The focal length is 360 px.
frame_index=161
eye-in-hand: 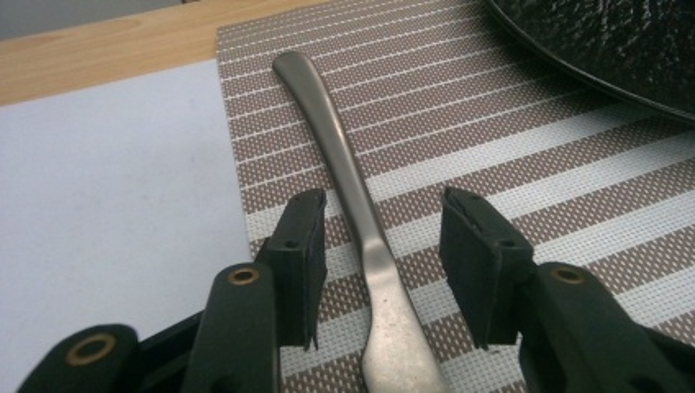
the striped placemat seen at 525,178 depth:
5.2 inches.
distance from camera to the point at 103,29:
8.9 inches.
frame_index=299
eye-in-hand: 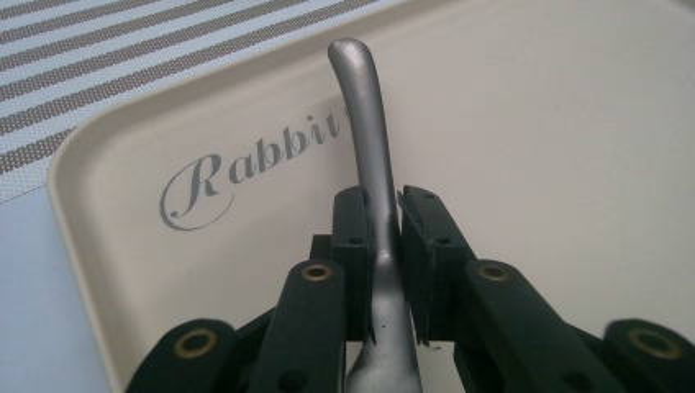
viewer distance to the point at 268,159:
6.1 inches.
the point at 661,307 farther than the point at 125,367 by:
1.0 inches.
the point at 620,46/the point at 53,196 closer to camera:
The point at 53,196.
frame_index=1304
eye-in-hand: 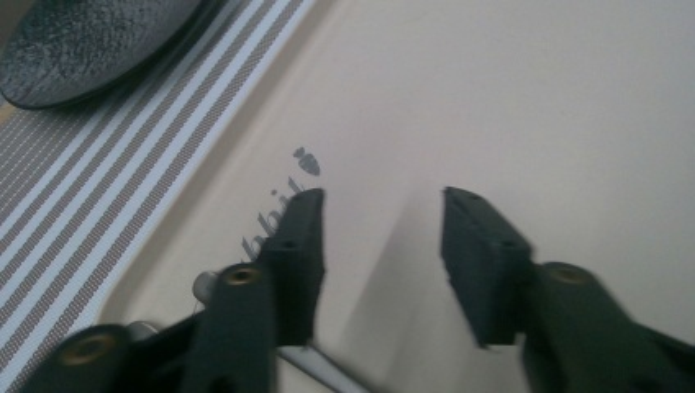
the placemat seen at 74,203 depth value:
8.4 inches.
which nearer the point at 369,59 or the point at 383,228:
The point at 383,228.
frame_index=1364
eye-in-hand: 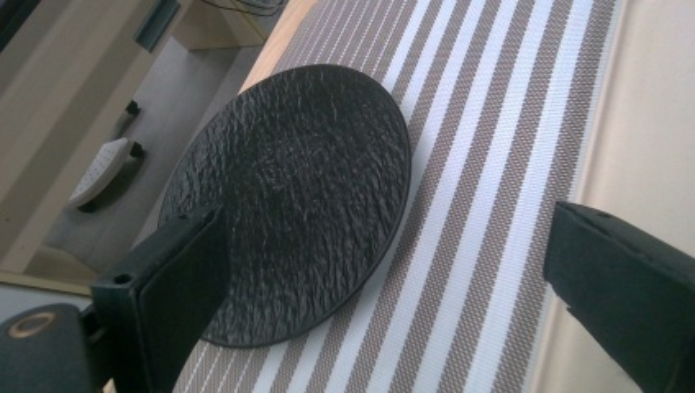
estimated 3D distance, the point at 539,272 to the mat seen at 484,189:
2.1 inches.
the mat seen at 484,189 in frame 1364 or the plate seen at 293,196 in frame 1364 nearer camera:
The mat.
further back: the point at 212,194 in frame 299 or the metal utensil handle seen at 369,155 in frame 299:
The point at 212,194 in frame 299.
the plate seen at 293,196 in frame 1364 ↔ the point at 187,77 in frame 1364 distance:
66.9 inches.
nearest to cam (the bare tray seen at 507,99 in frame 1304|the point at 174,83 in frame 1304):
The bare tray seen at 507,99 in frame 1304.
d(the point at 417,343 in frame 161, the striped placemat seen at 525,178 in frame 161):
2.9 inches.
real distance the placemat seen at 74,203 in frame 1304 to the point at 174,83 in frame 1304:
3.8 inches.
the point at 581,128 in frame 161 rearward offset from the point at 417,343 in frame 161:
1.6 inches.
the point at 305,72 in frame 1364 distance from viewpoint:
10.9 inches.
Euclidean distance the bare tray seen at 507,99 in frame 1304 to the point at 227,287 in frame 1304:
5.4 inches.
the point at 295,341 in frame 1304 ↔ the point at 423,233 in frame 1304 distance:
2.9 inches.
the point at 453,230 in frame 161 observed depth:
3.5 inches.
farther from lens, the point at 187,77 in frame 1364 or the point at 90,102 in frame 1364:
The point at 187,77 in frame 1364.
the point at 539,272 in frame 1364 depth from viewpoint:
6.7 inches.
